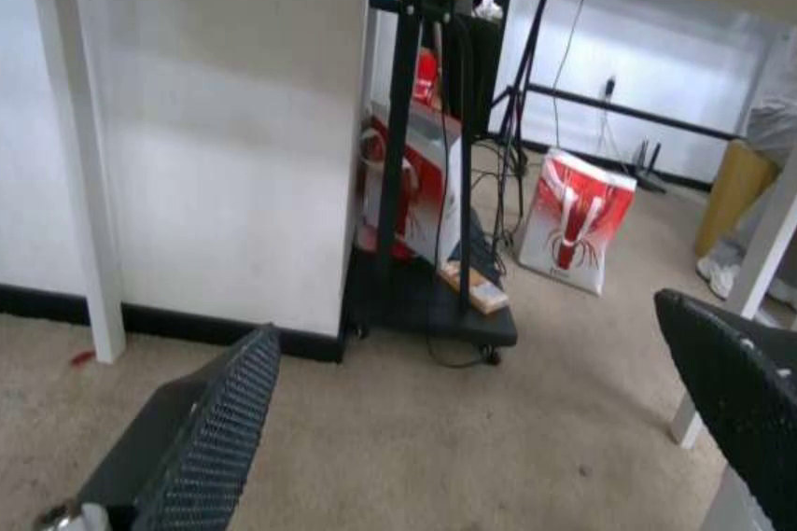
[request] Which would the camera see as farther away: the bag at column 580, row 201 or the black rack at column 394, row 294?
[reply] The bag
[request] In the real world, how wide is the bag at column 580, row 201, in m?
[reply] 0.264 meters
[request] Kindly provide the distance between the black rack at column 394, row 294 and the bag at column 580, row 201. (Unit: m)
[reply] 0.680 meters
